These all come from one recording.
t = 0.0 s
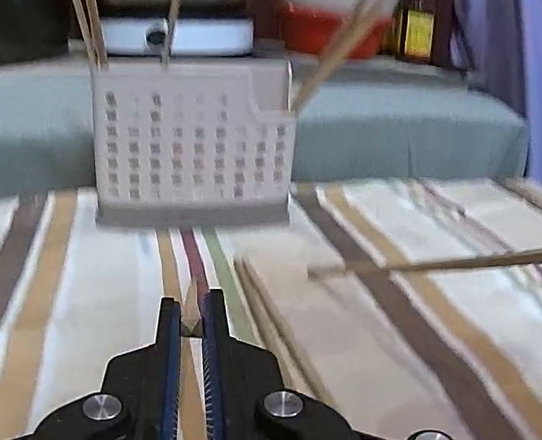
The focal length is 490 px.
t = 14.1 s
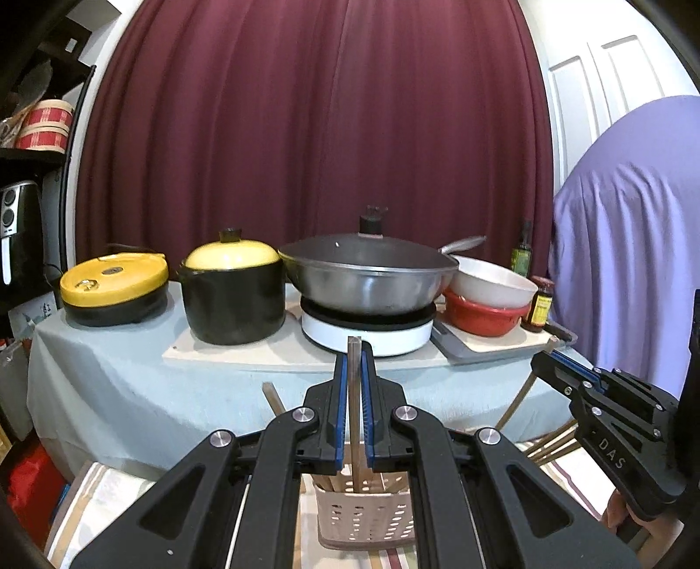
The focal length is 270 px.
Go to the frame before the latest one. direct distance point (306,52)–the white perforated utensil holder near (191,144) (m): 0.408
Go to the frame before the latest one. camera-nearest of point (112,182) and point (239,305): point (239,305)
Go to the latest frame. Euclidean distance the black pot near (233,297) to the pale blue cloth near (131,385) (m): 0.243
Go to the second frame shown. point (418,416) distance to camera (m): 0.078
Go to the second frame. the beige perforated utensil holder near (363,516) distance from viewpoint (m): 0.183
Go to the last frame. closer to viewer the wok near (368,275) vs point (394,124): wok near (368,275)
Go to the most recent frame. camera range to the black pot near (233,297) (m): 0.423
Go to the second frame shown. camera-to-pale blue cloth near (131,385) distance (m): 0.304
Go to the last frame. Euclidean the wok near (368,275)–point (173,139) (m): 0.808
